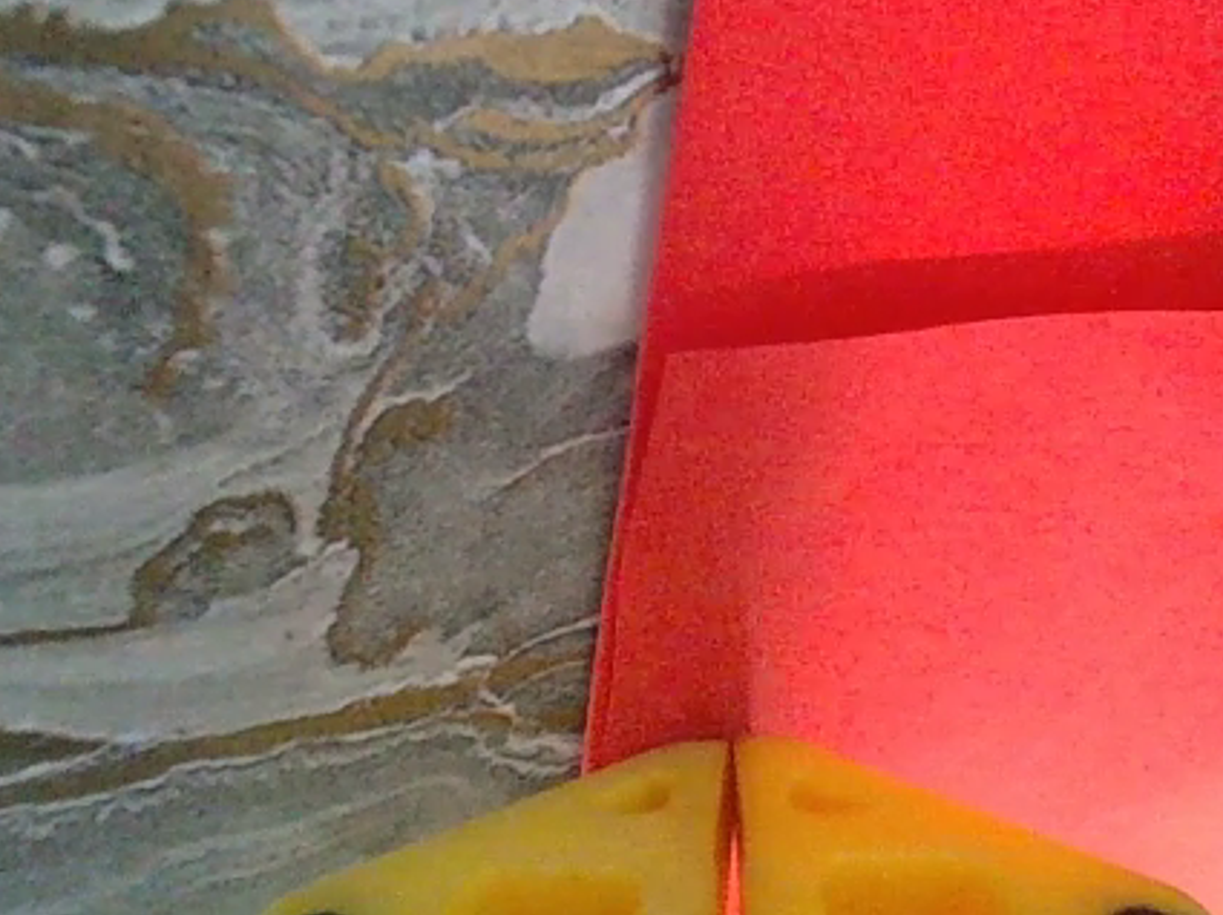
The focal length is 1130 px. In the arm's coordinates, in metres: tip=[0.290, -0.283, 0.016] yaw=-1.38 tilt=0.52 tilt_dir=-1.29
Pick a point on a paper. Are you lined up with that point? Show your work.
Paper: at (1069, 116)
Spot straight below the gripper: (721, 797)
Error right in the picture: about 0.029 m
Error up in the picture: about 0.054 m
Picture right, in the arm's axes = (cos(yaw), sin(yaw)) = (cos(-1.38), sin(-1.38)) = (0.190, -0.982)
Picture up, in the arm's axes = (-sin(yaw), cos(yaw)) = (0.982, 0.190)
Move = error right * picture right + error up * picture up = 0.029 * (0.190, -0.982) + 0.054 * (0.982, 0.190) = (0.059, -0.018) m
New position = tip + move = (0.290, -0.283) + (0.059, -0.018) = (0.349, -0.301) m
Distance to move = sqrt(0.059^2 + (-0.018)^2) = 0.062 m
Lined up (within 0.02 m)? 0.062 >= 0.02, so no
